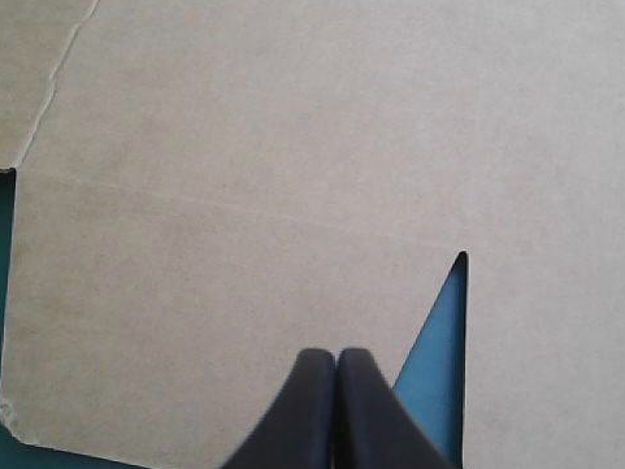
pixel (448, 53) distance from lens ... 27.8 cm
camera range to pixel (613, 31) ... 28.3 cm
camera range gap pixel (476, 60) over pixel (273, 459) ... 19.5 cm
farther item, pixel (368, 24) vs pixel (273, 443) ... Pixel (368, 24)
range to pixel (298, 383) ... 10.2 cm
